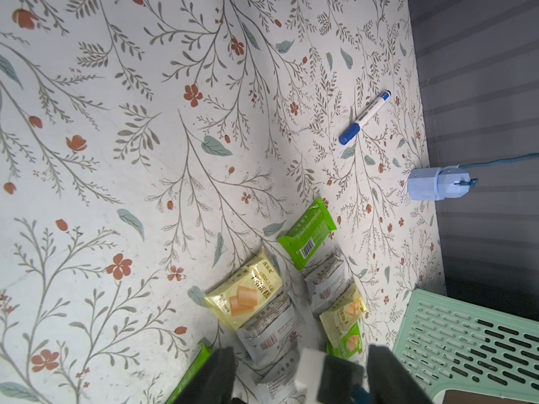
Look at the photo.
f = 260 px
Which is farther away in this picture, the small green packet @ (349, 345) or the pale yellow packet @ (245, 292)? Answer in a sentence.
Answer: As for the small green packet @ (349, 345) and the pale yellow packet @ (245, 292), the farther away is the small green packet.
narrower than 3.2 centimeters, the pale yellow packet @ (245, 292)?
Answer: no
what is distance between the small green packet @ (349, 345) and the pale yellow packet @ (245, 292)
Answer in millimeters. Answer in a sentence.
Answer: distance from the small green packet @ (349, 345) to the pale yellow packet @ (245, 292) is roughly 214 millimeters
